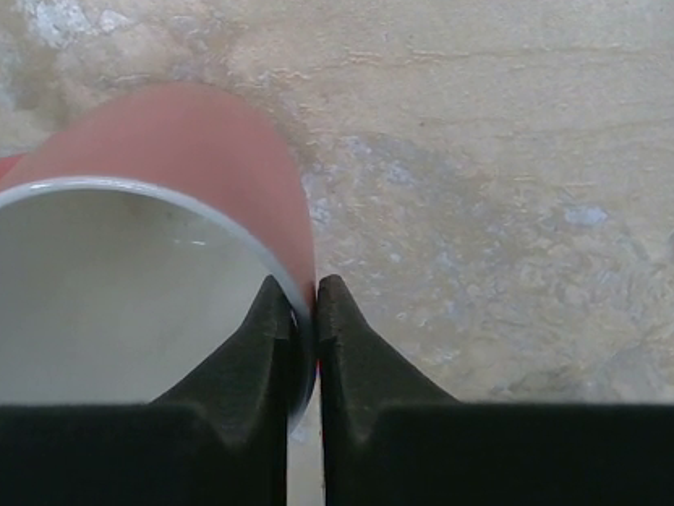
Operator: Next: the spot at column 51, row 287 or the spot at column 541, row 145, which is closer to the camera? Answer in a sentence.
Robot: Between the spot at column 51, row 287 and the spot at column 541, row 145, the one closer to the camera is the spot at column 51, row 287.
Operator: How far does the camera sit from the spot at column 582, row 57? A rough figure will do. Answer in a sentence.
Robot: Measured from the camera, the spot at column 582, row 57 is 205 mm away.
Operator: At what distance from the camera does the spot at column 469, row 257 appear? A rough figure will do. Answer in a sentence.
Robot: The depth of the spot at column 469, row 257 is 241 mm.
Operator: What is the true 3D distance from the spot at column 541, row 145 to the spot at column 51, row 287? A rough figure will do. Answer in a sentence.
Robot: The vector from the spot at column 541, row 145 to the spot at column 51, row 287 has a length of 162 mm.
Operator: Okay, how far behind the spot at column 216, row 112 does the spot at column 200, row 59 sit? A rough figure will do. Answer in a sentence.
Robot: From the camera, the spot at column 200, row 59 is more distant than the spot at column 216, row 112 by 34 mm.
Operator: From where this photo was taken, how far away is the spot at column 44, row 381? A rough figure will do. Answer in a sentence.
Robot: In this image, the depth of the spot at column 44, row 381 is roughly 154 mm.
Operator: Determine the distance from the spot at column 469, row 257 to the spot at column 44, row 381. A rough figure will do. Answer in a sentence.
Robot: The segment joining the spot at column 469, row 257 and the spot at column 44, row 381 has a length of 152 mm.
